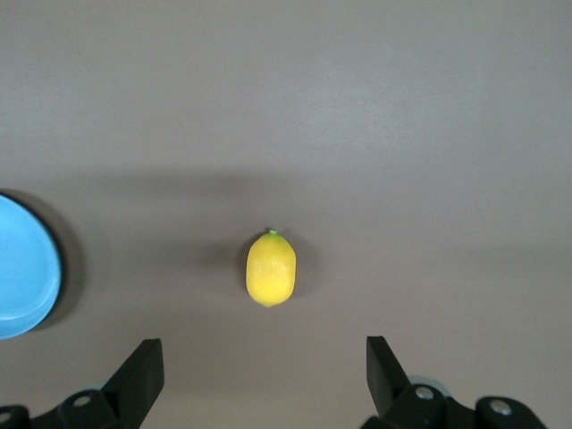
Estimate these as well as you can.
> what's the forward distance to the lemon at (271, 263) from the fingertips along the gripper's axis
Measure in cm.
23.1cm
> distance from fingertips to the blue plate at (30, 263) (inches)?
17.0in
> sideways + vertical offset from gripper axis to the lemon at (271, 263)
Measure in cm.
0.6cm left / 2.1cm down
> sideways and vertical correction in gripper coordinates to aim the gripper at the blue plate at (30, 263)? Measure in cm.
32.2cm left / 3.5cm down
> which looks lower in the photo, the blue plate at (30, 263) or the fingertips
the fingertips
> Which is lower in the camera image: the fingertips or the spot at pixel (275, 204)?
the fingertips
